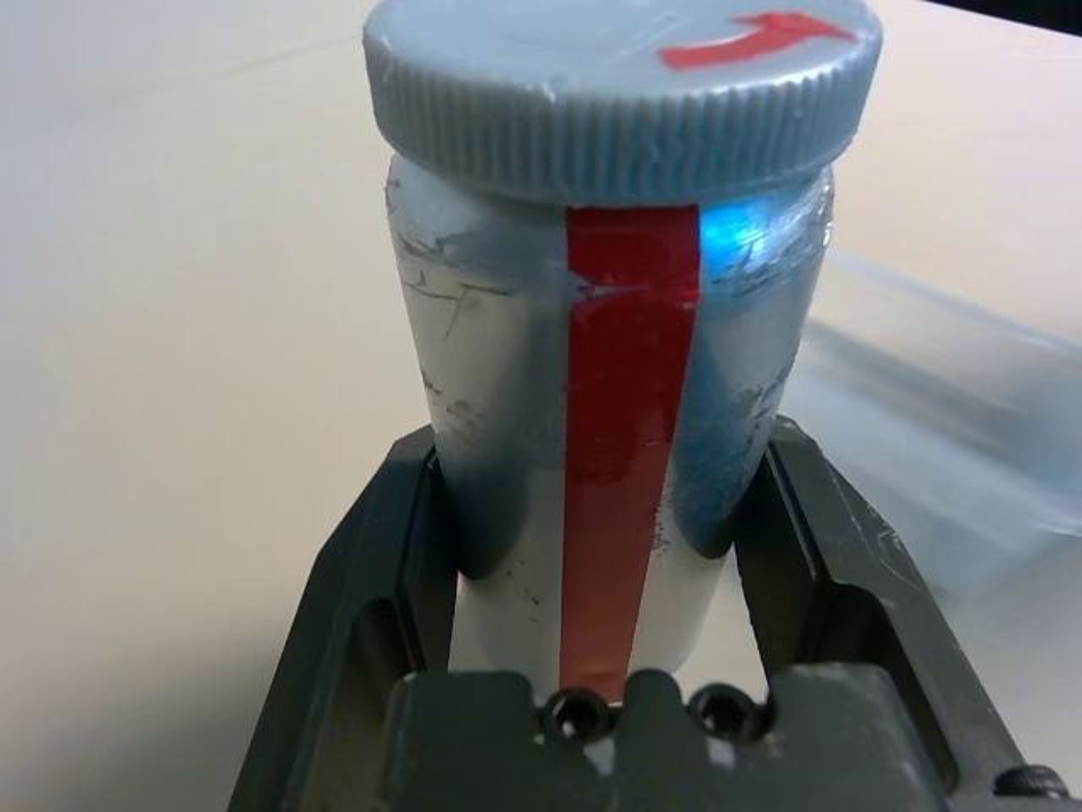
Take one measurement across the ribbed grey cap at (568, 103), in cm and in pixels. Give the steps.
Physical span: about 4.5 cm
Opposite edges: (374, 103), (864, 103)
Apparent span = 864 - 374 = 490 px
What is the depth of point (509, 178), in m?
0.057
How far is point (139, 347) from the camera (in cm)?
21.9
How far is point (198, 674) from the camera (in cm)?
14.9
